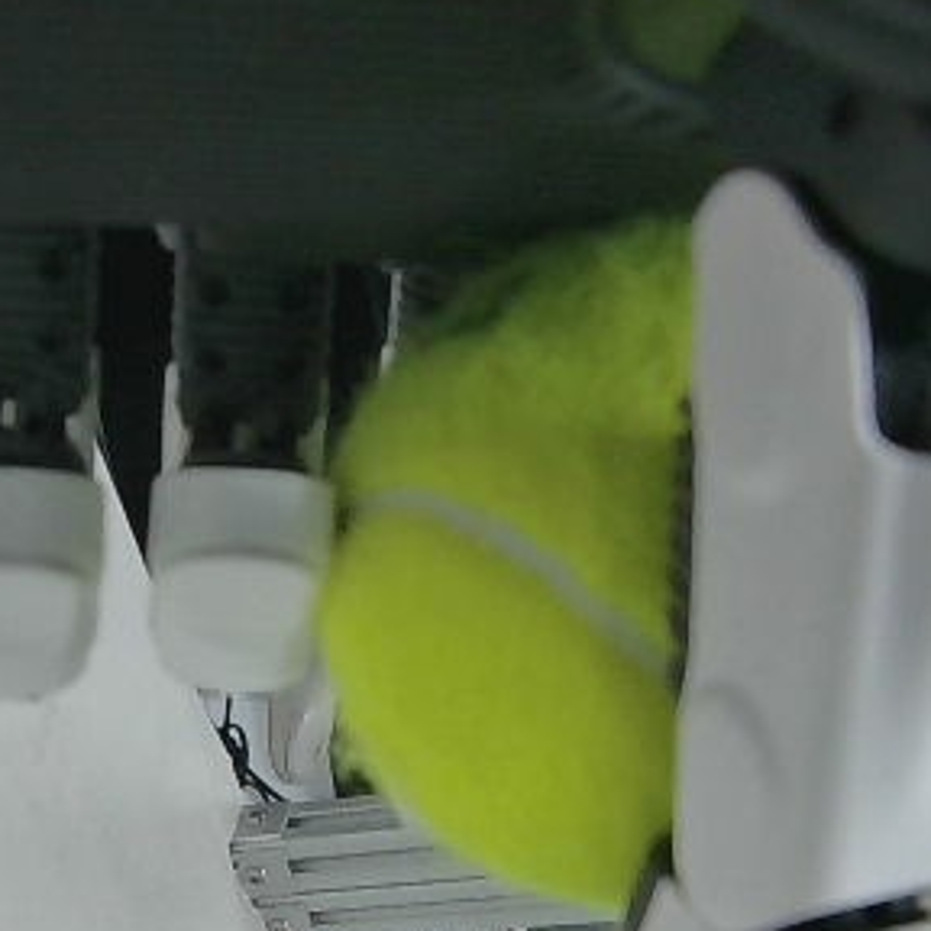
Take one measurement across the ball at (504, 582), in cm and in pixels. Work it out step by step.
Actual span ≈ 4.7 cm
Edge pixels: (498, 878), (511, 257)
Span in pixels = √((511 - 498)² + (878 - 257)²) = 621 px
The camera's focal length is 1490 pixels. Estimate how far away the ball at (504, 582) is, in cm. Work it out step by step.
Distance = focal length × actual span / span in pixels = 1490 × 4.7 / 621 = 11.3 cm
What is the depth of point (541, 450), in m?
0.105
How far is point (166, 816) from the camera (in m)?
0.632
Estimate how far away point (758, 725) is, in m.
0.087
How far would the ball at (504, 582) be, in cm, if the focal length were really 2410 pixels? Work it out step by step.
Distance = focal length × actual span / span in pixels = 2410 × 4.7 / 621 = 18.2 cm
